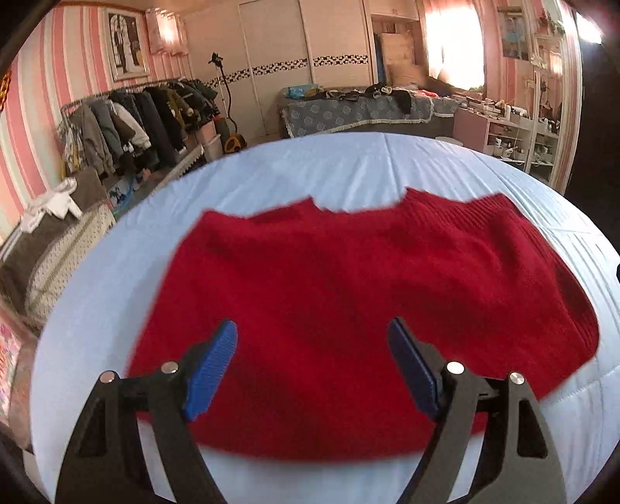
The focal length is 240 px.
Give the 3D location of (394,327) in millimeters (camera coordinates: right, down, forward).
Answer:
(38, 33, 100)

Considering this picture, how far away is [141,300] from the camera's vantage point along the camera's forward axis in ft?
0.820

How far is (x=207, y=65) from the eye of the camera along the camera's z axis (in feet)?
8.225

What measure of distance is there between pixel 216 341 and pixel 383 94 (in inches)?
88.94

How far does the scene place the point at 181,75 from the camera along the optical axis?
239.4 centimetres

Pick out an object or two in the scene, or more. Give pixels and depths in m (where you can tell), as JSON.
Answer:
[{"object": "clothes rack", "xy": [132, 116], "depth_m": 1.054}, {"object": "red knitted garment", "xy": [349, 310]}, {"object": "pale blue bed cover", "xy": [310, 175], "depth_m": 0.423}]

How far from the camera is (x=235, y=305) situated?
194 mm

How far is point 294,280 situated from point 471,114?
2.341 meters

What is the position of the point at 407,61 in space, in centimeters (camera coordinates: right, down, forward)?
(162.6, -323.2, 274.7)

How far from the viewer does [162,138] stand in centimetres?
149.6

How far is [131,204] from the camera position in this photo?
4.924ft

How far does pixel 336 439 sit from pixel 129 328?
26.0 centimetres

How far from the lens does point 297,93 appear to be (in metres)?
2.666

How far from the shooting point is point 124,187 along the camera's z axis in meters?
1.569

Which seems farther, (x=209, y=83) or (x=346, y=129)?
(x=209, y=83)

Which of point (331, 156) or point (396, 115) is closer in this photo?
point (331, 156)

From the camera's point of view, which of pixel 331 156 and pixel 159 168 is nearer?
pixel 331 156

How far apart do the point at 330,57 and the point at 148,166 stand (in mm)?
3167
